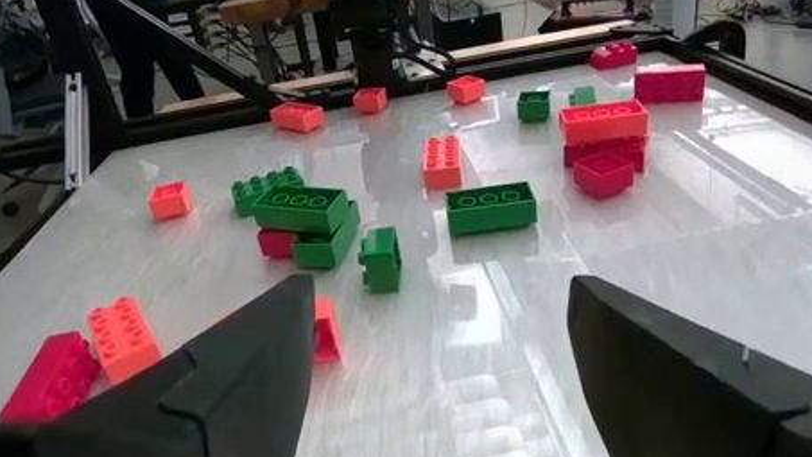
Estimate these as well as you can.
Input: If a crop mistakenly cut the orange brick seen at (120,328) out of the photo, which half was removed, left or right?
Output: left
Input: If the gripper moves left in the camera's view, relative to the orange brick seen at (120,328) is it heading toward it or away from it?
Output: toward it
